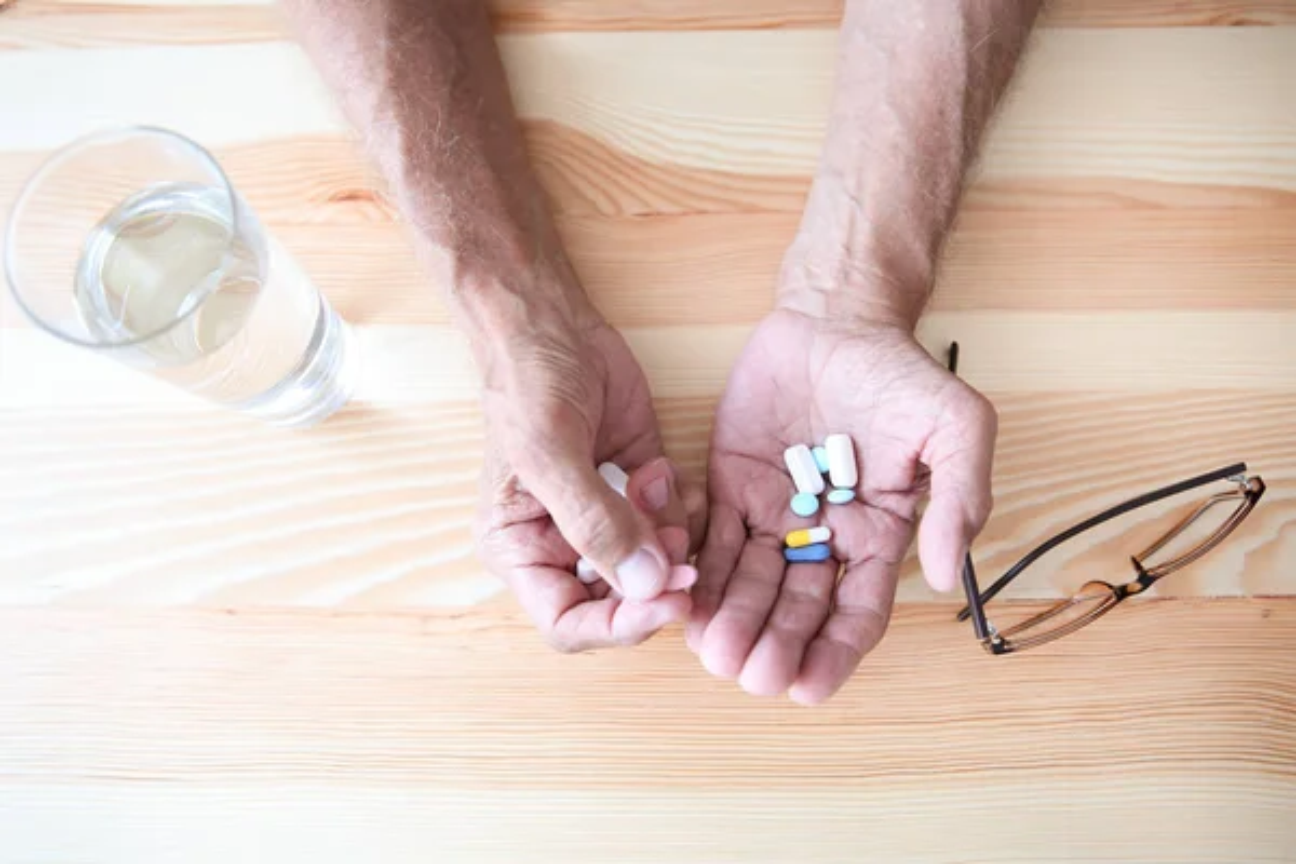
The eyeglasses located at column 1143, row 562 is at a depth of 60.1cm.
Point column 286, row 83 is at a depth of 65.9cm.
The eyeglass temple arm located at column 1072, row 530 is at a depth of 55.5cm.
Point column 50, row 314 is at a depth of 56.0cm.
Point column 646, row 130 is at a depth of 65.3cm.
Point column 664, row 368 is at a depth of 62.5cm.
